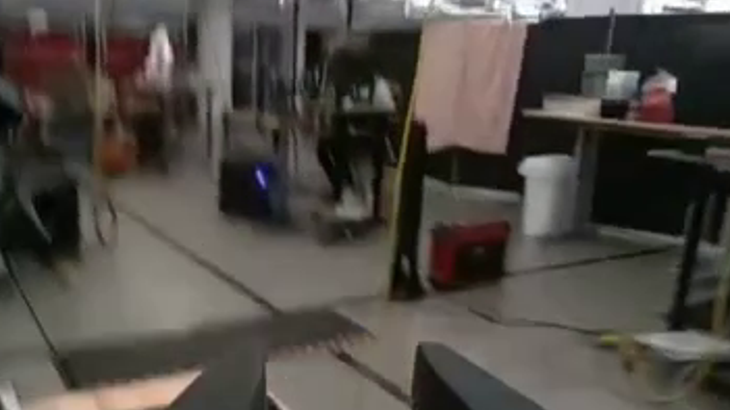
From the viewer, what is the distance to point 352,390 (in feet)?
8.016

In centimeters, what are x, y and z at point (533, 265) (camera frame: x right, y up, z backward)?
(96.8, -35.9, -408.1)

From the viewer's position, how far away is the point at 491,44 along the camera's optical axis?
141.27 inches

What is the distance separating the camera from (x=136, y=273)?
10.857 ft

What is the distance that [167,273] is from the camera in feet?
11.003

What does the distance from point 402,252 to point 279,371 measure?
1.154 metres

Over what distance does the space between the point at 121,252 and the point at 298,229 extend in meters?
1.168

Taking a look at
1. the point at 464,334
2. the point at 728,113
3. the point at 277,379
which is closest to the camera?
the point at 277,379

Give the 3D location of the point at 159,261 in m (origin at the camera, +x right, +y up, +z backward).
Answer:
(-1.107, -0.299, -3.512)

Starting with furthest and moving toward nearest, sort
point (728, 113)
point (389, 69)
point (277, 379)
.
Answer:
point (389, 69), point (728, 113), point (277, 379)

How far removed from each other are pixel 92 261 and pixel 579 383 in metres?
2.411

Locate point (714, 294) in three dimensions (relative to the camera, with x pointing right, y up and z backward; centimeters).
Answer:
(165.8, -43.7, -343.6)

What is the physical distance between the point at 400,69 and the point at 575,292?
5.416 ft

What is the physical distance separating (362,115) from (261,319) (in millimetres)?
1768

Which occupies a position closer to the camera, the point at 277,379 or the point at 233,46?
the point at 277,379

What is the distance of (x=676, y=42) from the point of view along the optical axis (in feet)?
12.437

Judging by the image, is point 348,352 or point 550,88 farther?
point 550,88

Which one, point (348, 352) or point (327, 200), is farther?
point (327, 200)

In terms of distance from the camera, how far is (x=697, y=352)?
2948 millimetres

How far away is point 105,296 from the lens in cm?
298.3

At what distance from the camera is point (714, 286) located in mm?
3505

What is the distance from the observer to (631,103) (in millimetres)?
3845

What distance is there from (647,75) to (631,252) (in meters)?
1.189
